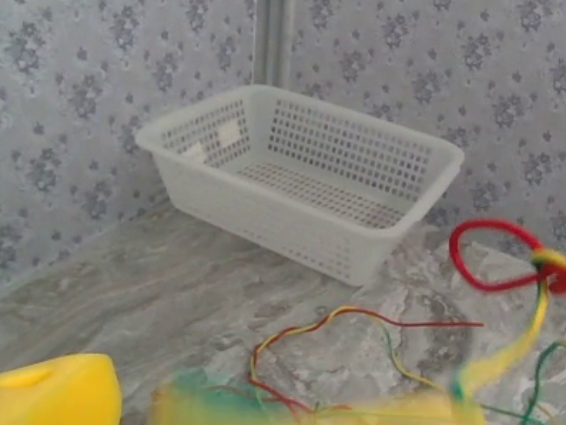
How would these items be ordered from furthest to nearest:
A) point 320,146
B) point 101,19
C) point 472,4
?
point 320,146
point 472,4
point 101,19

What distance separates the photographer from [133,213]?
748 mm

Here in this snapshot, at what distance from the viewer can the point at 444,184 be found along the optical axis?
2.065 feet

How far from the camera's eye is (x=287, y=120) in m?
0.837

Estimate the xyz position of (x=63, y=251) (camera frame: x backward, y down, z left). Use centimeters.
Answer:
(-67.4, 4.3, 24.6)

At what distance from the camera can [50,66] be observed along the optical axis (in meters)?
0.573

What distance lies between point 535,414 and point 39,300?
1.602ft

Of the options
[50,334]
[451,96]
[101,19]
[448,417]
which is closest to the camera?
[448,417]

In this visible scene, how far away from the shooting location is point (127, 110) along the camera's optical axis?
2.220ft

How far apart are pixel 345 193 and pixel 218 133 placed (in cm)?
19.7

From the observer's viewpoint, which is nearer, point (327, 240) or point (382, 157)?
point (327, 240)

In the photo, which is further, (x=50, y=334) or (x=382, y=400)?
(x=50, y=334)

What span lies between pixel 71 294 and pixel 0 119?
0.184 metres

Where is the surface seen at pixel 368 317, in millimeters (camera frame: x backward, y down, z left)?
(-590, 110, -91)

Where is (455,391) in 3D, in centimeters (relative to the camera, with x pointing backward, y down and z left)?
(-51.2, 16.6, -16.0)

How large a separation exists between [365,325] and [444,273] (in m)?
0.141

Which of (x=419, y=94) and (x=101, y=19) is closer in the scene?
(x=101, y=19)

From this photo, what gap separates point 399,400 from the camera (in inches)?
19.80

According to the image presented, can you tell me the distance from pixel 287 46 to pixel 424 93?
22.5cm

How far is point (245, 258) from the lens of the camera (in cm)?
66.4

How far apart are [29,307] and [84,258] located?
8.4 centimetres

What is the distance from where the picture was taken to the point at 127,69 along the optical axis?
0.651 m

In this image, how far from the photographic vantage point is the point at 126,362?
0.530m
